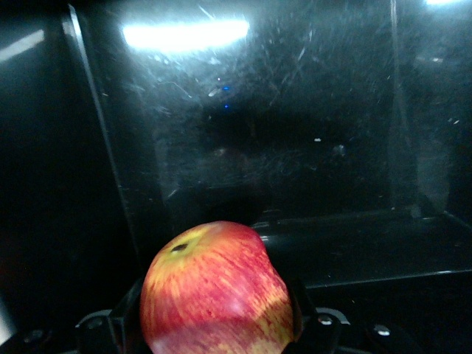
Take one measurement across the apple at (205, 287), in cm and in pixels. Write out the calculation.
Actual size: about 6.3 cm
Opposite edges: (142, 287), (287, 287)
Size in pixels = 287 - 142 = 145 px
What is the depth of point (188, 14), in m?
0.159
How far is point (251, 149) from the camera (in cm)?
18.7
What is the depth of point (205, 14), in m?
0.160
